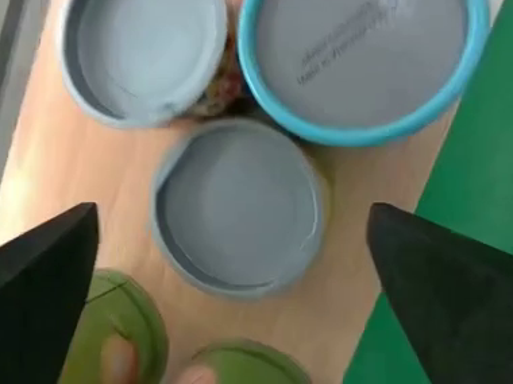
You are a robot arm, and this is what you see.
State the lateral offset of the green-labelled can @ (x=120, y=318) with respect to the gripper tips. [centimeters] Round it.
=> Left by 4 centimeters.
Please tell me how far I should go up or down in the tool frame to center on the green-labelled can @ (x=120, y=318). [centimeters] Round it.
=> Down by 7 centimeters.
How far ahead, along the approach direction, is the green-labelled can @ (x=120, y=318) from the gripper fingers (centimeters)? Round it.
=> Roughly 5 centimeters.
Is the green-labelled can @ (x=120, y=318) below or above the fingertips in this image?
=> Below.
